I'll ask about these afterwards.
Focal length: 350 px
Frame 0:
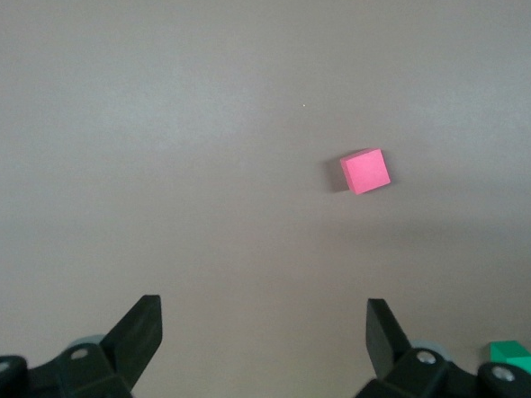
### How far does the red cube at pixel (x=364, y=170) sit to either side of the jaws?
right 13.7 cm

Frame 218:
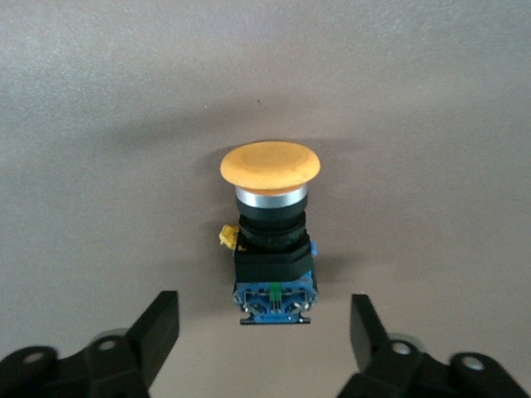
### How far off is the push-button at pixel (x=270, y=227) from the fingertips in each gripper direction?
right 0.4 cm, then up 4.7 cm, then back 2.0 cm

